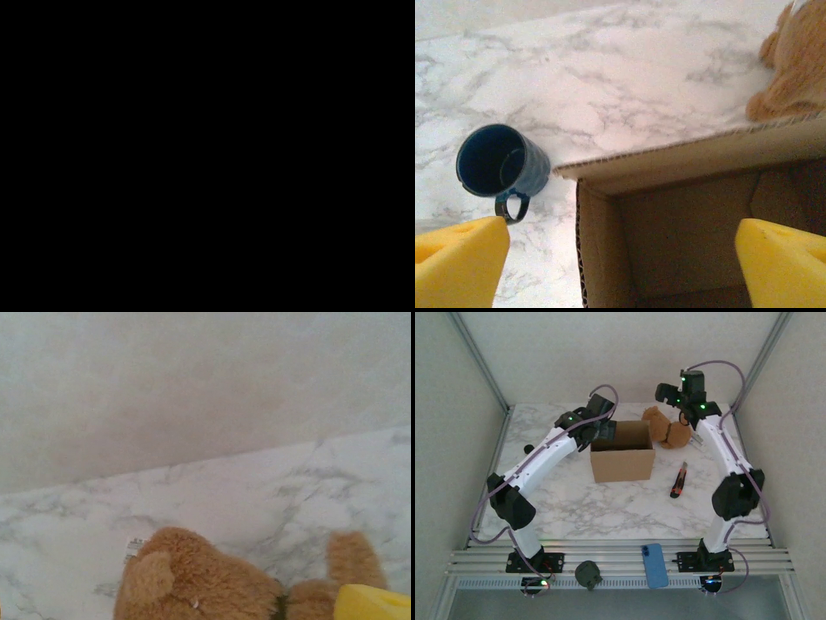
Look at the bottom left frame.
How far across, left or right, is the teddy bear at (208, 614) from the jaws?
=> Right 3.0 centimetres
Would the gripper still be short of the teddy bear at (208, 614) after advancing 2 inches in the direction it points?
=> Yep
